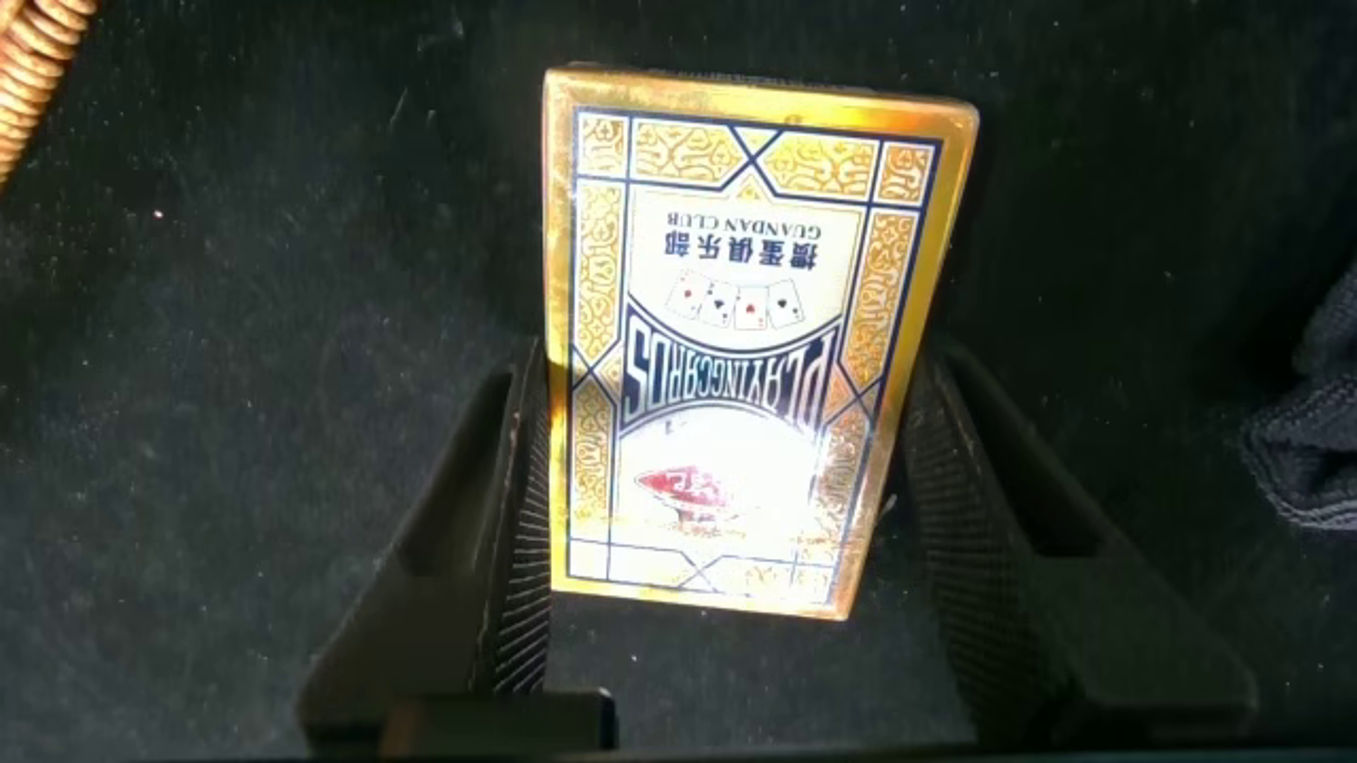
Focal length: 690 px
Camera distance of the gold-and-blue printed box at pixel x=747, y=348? 11.2 centimeters
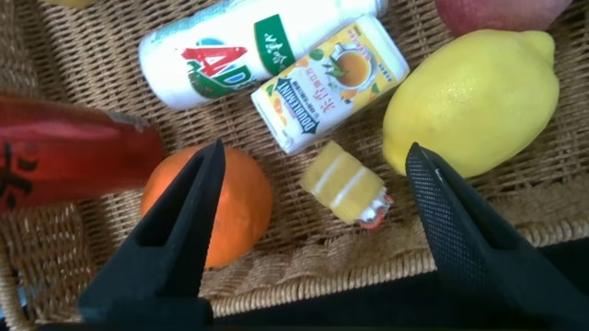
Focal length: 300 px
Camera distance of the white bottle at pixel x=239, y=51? 16.7 centimeters
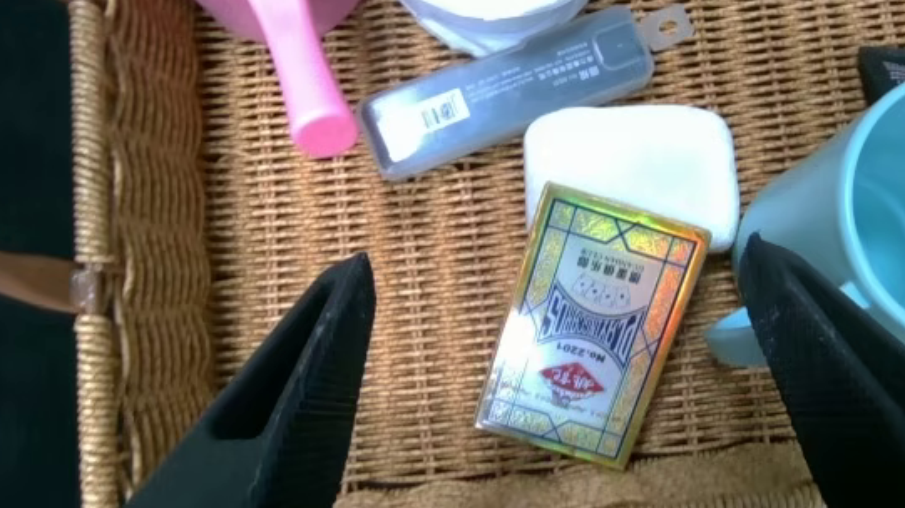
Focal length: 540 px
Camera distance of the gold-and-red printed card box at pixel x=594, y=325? 21.1 centimeters
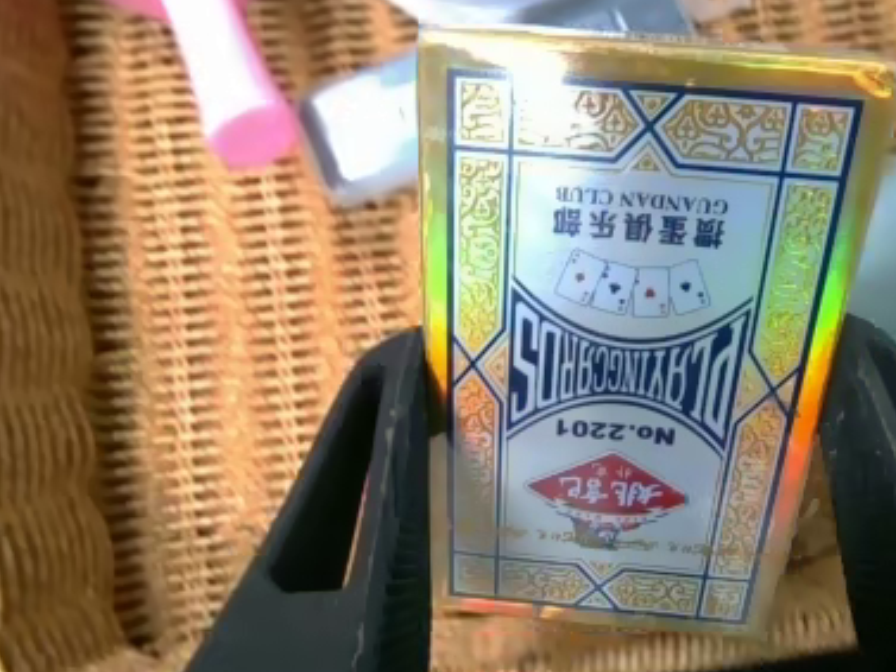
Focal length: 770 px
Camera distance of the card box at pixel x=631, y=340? 10.6 centimeters
